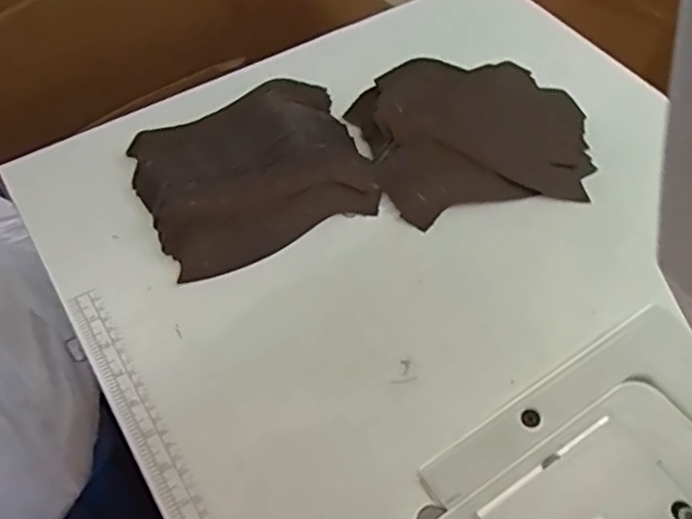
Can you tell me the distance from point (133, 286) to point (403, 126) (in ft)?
0.789

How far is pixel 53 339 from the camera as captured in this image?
61.3 cm

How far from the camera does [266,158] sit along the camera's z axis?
532mm

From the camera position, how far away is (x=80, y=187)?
557 mm

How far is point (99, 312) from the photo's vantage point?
0.490 metres

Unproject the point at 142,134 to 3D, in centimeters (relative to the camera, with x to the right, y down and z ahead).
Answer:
(-17.1, -10.5, 57.8)

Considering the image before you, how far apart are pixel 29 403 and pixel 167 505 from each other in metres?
0.232

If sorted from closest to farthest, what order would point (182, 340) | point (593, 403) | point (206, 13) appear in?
point (593, 403) → point (182, 340) → point (206, 13)

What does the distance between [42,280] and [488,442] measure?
16.43 inches

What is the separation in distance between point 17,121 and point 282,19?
1.505 ft

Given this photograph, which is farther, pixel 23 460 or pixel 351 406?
pixel 23 460

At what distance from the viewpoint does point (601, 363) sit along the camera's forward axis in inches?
17.50

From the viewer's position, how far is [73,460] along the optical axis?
0.592 metres

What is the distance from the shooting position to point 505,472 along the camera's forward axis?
411 mm

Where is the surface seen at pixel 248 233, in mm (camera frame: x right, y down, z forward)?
(-73, -19, 514)

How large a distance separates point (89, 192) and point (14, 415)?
19.6cm

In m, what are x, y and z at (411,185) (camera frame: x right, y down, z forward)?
(0.052, -0.059, 0.546)

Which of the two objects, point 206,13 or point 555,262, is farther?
point 206,13

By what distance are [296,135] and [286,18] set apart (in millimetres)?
629

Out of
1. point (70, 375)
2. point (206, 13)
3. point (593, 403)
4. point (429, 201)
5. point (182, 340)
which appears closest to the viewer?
point (593, 403)

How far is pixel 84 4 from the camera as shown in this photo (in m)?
0.924

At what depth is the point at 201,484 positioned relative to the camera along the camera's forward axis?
1.378ft

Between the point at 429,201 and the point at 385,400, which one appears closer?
the point at 385,400
